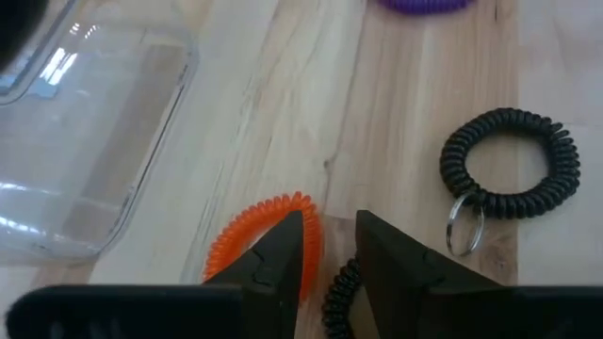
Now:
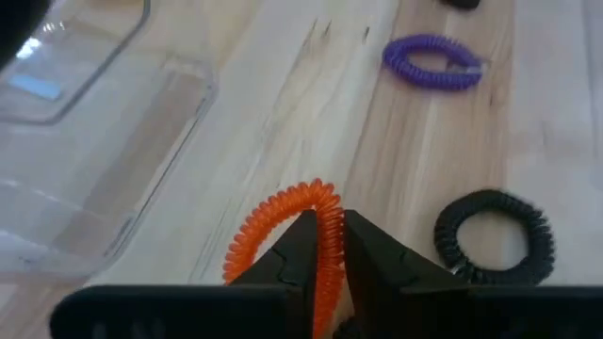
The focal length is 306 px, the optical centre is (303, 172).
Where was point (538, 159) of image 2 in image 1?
[554, 68]
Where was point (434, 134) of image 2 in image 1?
[432, 60]
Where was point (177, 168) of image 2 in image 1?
[168, 139]
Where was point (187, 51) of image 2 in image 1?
[163, 21]
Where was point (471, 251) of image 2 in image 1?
[482, 177]
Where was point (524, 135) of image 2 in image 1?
[536, 44]
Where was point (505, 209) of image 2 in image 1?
[519, 127]
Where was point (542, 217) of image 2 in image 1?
[563, 128]
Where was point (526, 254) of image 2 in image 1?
[546, 173]
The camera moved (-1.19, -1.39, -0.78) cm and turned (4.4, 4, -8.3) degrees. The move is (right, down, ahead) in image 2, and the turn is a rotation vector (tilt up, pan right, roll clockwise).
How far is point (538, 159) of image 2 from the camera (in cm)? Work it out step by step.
In image 1: (554, 68)
Lens distortion: small
With the camera's turn undone = (554, 68) rotated by (-4.4, -4, 8.3) degrees = (526, 131)
Shift in y = 131 - 159 = -28 px
Pixels from centre = 131 - 172 = -41 px
Depth = (focal length * move down - pixels from centre * move ahead) / shift = (306 * (-1.39) - (-41) * (-0.78)) / (-28) = (-425.34 - 31.98) / (-28) = -457.32 / (-28) = 16.3 cm
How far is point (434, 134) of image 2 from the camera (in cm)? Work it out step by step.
In image 1: (432, 60)
Lens distortion: small
With the camera's turn undone = (432, 60) rotated by (-4.4, -4, 8.3) degrees = (417, 106)
Shift in y = 106 - 134 = -28 px
Pixels from centre = 106 - 172 = -66 px
Depth = (focal length * move down - pixels from centre * move ahead) / shift = (306 * (-1.39) - (-66) * (-0.78)) / (-28) = (-425.34 - 51.48) / (-28) = -476.82 / (-28) = 17.0 cm
